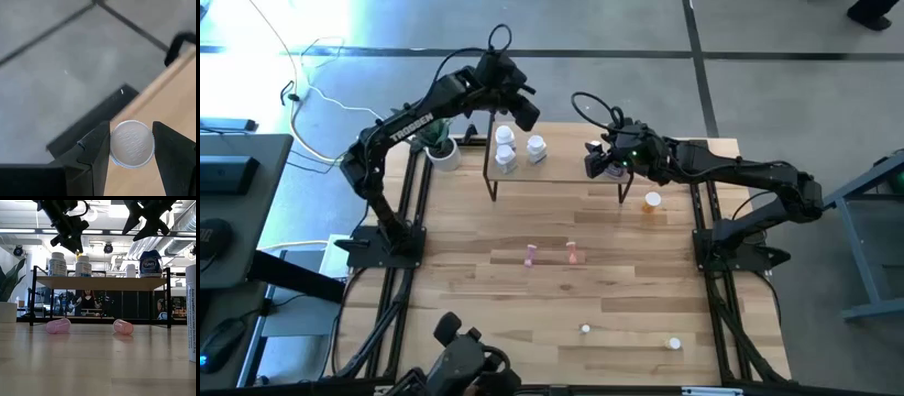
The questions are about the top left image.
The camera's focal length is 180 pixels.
[request] How far does the camera sit from pixel [108, 133]? In cm, please.
[reply] 9cm
[request] How far does the camera sit from pixel [125, 46]? In cm, please.
[reply] 153cm
[request] How far does the camera sit from the round white cap at [132, 142]? In cm, please.
[reply] 9cm
[request] How far does the camera sit from pixel [22, 89]? In cm, please.
[reply] 144cm
